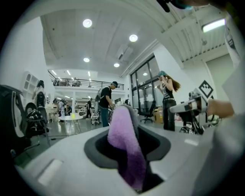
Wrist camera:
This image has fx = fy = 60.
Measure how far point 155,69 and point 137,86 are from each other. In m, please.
Approximately 2.21m.

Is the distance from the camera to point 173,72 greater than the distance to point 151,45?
No.

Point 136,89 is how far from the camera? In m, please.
Approximately 5.52m.

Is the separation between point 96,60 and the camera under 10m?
Yes.

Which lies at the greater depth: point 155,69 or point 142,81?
Point 142,81.

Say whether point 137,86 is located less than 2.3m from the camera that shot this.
No.

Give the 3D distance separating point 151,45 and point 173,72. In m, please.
Approximately 2.52m.

